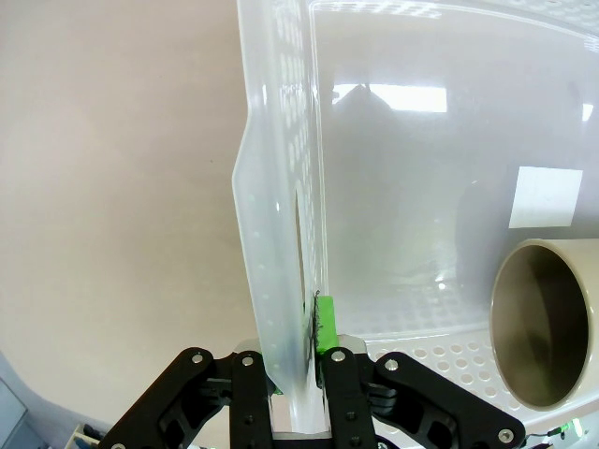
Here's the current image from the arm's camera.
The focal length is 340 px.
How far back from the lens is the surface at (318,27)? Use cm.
13.8
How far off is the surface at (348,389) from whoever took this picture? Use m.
0.095
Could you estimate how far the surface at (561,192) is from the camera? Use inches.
6.3
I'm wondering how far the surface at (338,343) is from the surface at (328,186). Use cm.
8.7
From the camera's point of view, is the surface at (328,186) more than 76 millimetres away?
yes
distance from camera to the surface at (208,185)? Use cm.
18.0
